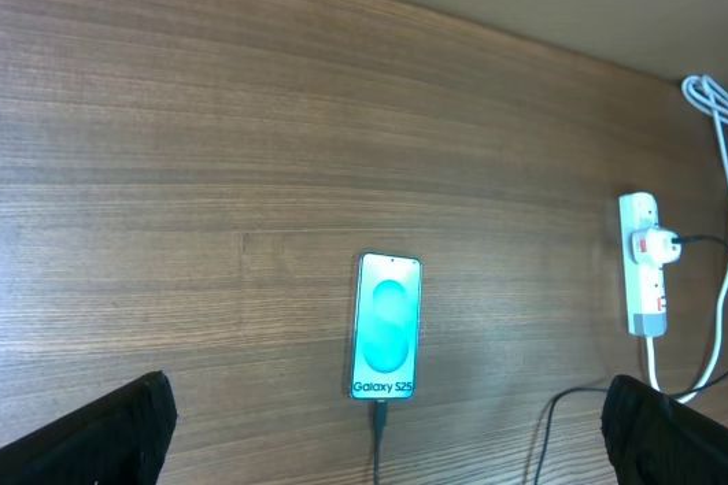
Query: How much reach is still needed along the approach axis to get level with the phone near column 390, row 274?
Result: about 329 millimeters
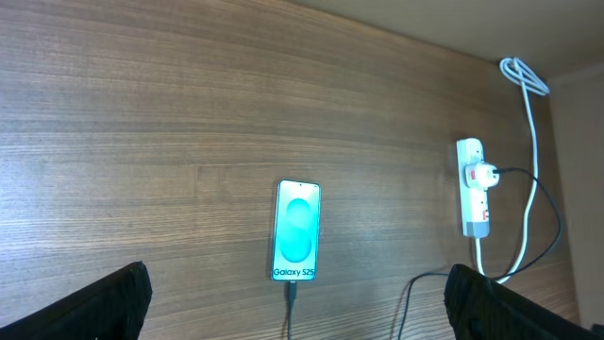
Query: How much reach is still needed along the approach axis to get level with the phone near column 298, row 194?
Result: about 329 millimeters
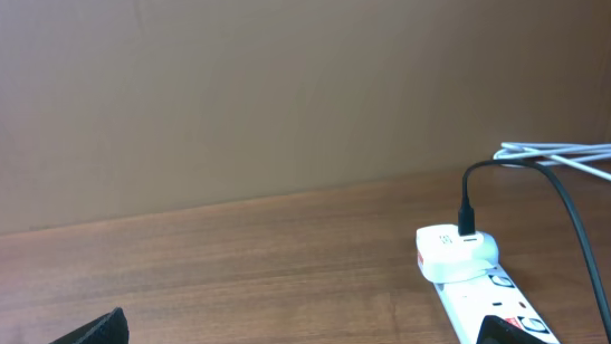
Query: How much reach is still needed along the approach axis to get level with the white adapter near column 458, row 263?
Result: about 196 millimeters
